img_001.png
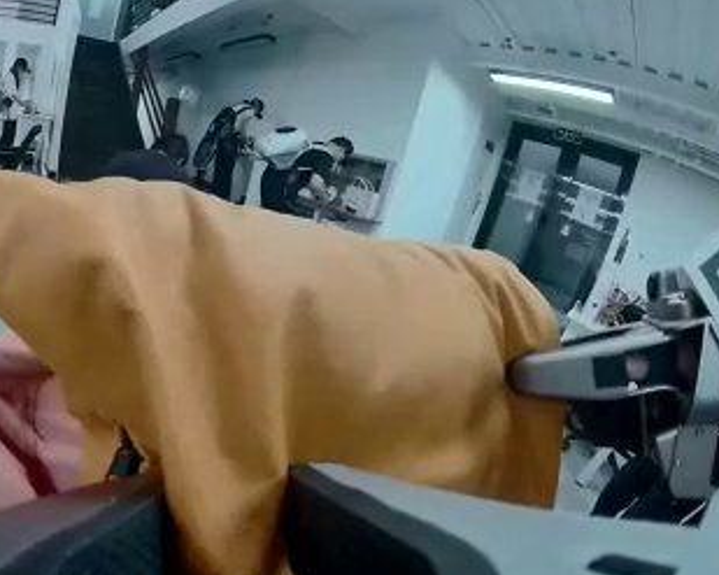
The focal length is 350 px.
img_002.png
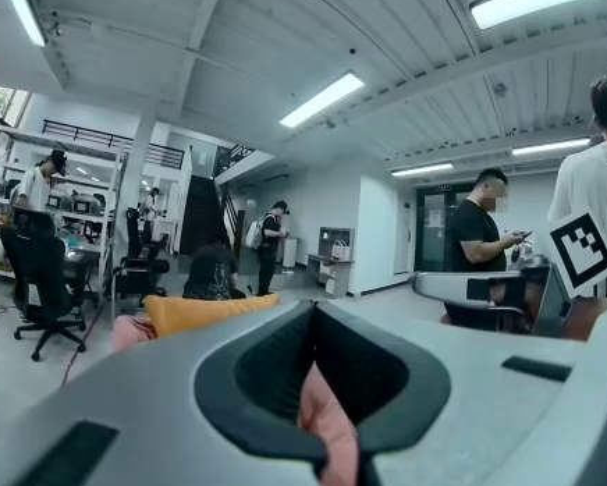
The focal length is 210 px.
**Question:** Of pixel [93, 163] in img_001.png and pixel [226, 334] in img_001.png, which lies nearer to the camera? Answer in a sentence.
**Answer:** Between pixel [93, 163] in img_001.png and pixel [226, 334] in img_001.png, the one that comes first in depth is pixel [226, 334] in img_001.png.

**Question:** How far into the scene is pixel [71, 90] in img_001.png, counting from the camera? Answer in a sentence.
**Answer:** From where the picture was taken, pixel [71, 90] in img_001.png is about 310 centimeters away.

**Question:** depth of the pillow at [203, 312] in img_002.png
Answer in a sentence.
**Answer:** The pillow at [203, 312] in img_002.png has a depth from the camera of 56 centimeters.

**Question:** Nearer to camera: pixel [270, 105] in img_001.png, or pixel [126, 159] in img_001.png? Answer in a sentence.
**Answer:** In the comparison between pixel [270, 105] in img_001.png and pixel [126, 159] in img_001.png, the closer to the camera is pixel [126, 159] in img_001.png.

